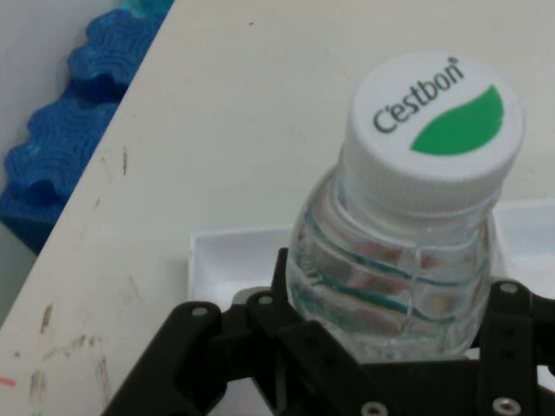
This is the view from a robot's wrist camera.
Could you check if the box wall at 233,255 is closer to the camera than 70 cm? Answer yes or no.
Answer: Yes
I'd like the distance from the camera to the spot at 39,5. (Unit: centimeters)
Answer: Maybe 60.4 cm.
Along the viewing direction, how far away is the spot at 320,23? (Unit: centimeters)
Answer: 57.2 cm or so.
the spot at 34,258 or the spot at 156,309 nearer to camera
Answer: I'd say the spot at 156,309.
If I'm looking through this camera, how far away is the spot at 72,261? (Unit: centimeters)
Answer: Close to 44.6 cm.
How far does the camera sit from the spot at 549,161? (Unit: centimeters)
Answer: Maybe 45.7 cm.
